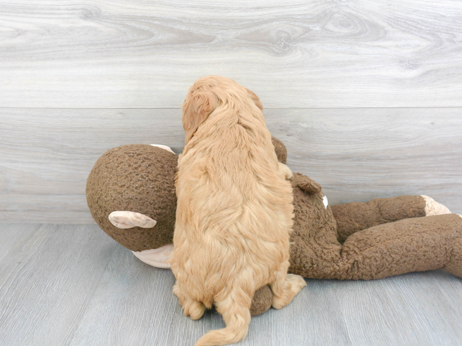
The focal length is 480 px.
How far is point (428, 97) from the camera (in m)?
0.704
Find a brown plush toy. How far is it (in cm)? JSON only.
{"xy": [315, 228], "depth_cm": 63.4}
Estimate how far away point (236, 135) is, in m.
0.556
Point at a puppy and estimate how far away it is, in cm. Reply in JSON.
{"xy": [229, 210], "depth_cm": 53.8}
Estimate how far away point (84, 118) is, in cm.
73.3
